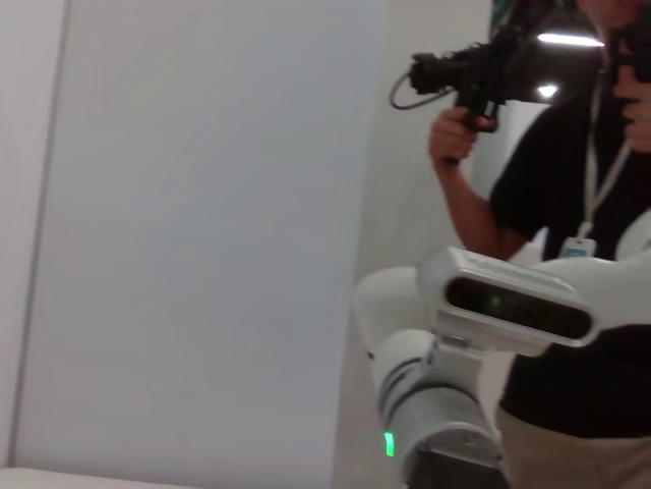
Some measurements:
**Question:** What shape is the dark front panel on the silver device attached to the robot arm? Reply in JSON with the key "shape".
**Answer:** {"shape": "rounded rectangle"}

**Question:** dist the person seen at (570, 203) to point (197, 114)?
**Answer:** 558 millimetres

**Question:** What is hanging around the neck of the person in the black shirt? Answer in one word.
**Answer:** Lanyard

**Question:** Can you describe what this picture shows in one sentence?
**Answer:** A white robot arm with a silver camera-like device and a small green light is in front of a person in a black top and beige bottoms holding up a black handheld device, with a plain pale panel to the left.

